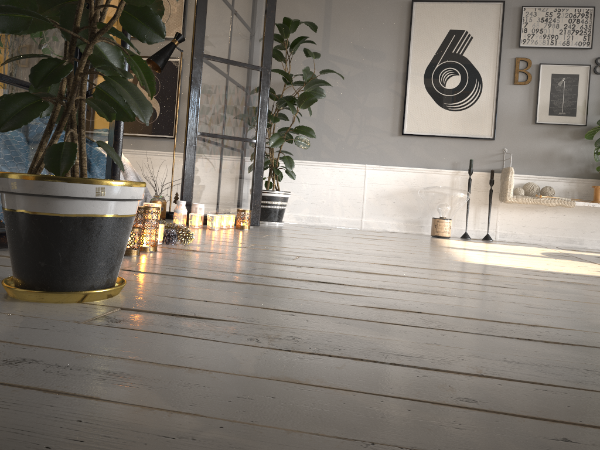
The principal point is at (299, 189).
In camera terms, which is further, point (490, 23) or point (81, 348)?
point (490, 23)

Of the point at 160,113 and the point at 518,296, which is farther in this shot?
the point at 160,113

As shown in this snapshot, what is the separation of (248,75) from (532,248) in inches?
99.4

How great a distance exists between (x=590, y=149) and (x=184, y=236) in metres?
3.69

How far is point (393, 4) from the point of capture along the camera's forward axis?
479 cm

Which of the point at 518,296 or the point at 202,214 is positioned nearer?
the point at 518,296

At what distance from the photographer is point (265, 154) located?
4.98 meters

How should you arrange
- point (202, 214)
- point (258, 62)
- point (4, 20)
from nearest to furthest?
point (4, 20), point (202, 214), point (258, 62)

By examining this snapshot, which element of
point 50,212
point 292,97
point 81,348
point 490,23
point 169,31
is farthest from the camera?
point 169,31

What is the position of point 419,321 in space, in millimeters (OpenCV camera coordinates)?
(299, 330, 1298)

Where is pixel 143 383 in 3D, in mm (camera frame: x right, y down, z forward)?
(-231, 287, 768)

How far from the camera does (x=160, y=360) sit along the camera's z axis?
2.87ft

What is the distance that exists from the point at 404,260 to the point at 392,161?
2298mm

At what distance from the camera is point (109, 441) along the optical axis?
590 mm

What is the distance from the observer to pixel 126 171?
3.65 m

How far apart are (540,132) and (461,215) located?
99 centimetres

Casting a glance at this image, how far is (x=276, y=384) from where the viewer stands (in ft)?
2.64

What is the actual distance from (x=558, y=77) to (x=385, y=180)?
173cm

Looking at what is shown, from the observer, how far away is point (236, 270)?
1.87 metres

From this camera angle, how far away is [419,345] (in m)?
1.07

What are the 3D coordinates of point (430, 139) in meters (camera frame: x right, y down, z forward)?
(1.18, -0.45, 4.71)

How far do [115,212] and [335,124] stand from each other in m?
3.75

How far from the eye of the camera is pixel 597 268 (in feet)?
9.44
